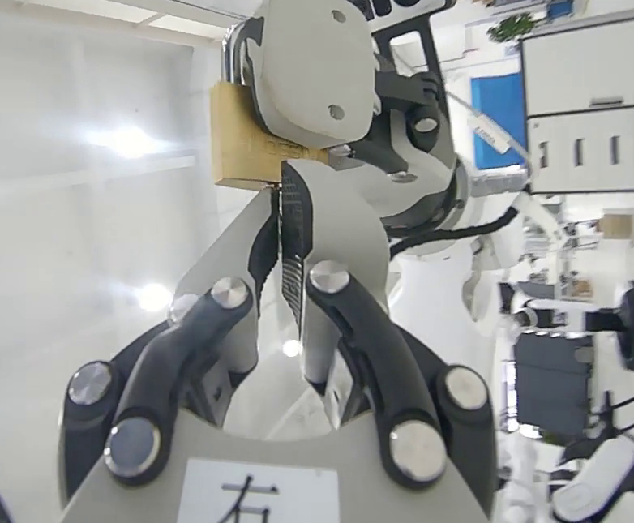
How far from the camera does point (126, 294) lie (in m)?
3.85

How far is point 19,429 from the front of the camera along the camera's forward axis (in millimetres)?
3223

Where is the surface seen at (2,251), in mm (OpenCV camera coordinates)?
(-2611, -36, 2910)

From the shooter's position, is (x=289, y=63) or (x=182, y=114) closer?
(x=289, y=63)

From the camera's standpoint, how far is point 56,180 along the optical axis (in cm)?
311.6

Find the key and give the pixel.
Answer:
[280,242]

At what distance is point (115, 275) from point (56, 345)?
0.81 meters

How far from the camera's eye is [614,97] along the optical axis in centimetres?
173.6

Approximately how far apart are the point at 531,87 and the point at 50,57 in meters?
3.69

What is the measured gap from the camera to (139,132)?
12.111 feet

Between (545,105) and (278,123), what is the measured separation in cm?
215.6

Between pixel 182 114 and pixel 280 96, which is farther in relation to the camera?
pixel 182 114

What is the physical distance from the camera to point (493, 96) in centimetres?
208.8

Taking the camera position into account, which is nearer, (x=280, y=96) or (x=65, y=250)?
(x=280, y=96)

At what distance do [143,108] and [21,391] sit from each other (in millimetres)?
2890

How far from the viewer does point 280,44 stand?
4.61 inches

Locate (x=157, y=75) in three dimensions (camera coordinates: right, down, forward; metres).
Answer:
(-1.701, -2.016, 3.750)

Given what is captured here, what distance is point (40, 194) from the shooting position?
304.7 cm
